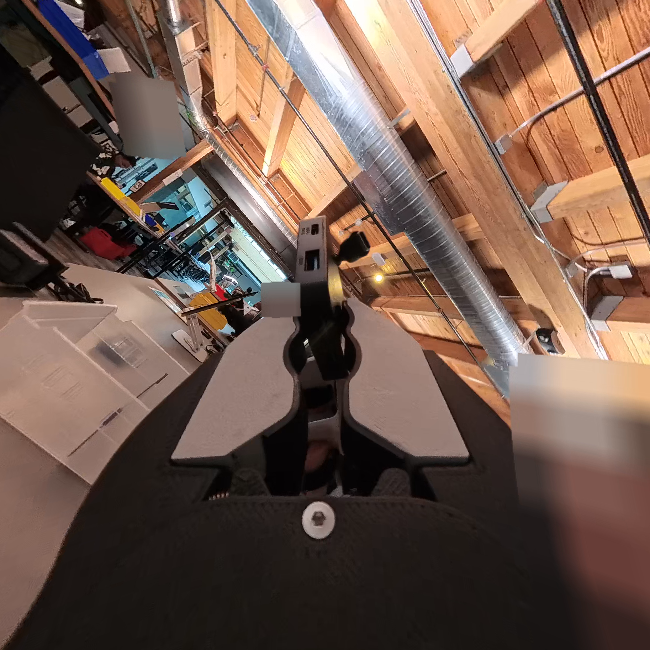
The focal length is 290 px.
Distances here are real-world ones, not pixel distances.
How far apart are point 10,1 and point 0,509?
2567 mm

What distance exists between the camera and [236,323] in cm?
229.7

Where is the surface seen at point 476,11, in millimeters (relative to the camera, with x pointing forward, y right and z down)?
(1918, 1037, -2143)

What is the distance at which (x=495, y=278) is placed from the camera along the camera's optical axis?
3.589 metres

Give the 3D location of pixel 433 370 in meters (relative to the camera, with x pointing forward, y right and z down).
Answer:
(0.087, 0.033, 0.014)

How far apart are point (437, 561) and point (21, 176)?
1128 mm

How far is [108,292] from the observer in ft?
3.073

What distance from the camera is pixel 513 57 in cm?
195.1

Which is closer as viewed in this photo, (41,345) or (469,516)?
(469,516)

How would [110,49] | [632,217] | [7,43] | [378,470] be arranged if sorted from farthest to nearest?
[632,217], [7,43], [110,49], [378,470]

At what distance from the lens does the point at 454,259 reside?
8.780 feet

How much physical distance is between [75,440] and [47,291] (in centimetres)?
42.6

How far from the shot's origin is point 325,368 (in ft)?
0.442

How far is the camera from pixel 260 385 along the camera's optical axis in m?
0.082

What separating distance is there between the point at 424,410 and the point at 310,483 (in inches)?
5.72

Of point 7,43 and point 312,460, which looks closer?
point 312,460

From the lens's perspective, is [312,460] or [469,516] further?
[312,460]

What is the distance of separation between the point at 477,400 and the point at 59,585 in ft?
0.298

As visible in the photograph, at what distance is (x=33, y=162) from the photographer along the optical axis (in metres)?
0.740

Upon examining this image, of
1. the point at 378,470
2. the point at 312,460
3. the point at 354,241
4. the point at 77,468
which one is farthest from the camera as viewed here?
the point at 77,468

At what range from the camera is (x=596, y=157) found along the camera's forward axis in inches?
78.88

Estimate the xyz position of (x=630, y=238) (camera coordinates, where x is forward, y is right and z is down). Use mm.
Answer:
(2206, 2385, -680)

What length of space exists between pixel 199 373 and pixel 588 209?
283.2cm
